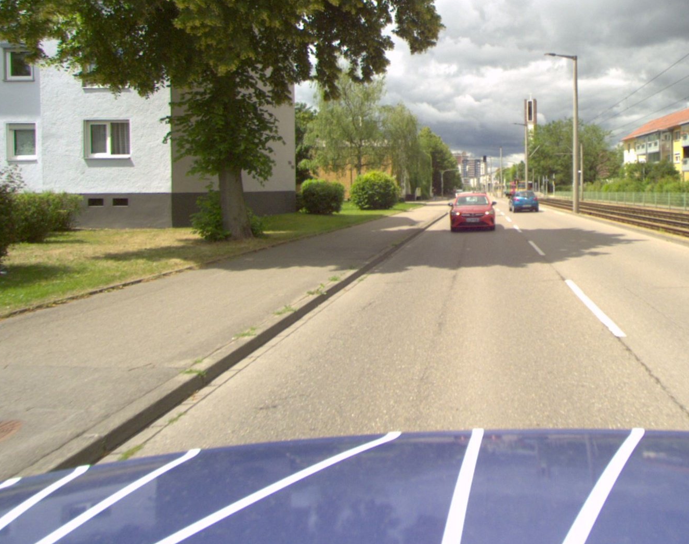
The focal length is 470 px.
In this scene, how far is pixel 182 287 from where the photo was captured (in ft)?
29.2

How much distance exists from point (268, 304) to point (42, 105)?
45.6 feet

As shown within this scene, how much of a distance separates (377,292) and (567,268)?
13.3 feet

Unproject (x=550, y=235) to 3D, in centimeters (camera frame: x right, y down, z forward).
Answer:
(727, -117, 1556)

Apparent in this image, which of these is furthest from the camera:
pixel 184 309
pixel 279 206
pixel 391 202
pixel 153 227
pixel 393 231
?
pixel 391 202

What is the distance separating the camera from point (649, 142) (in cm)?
4964

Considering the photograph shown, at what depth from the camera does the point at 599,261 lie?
9.70m

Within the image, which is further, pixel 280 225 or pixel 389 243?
pixel 280 225

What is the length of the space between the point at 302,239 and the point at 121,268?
18.0ft

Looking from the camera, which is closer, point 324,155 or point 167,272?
point 167,272

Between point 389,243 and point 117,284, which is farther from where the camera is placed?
point 389,243

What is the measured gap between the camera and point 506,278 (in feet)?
28.3

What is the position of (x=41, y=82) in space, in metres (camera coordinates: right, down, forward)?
(-8.99, -6.05, 17.17)

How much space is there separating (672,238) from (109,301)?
14176 mm

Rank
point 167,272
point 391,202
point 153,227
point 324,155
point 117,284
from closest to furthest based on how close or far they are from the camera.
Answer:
point 117,284 < point 167,272 < point 153,227 < point 391,202 < point 324,155

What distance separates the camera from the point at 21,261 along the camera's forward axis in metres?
11.5

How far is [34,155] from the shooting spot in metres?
18.4

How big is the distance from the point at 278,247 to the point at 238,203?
4.90ft

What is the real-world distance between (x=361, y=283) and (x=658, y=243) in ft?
28.1

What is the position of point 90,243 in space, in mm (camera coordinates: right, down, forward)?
(-6233, -886, 14713)

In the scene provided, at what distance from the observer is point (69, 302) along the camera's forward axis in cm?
780

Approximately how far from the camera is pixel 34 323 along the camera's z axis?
6.94 metres

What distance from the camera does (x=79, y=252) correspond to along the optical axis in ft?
42.0
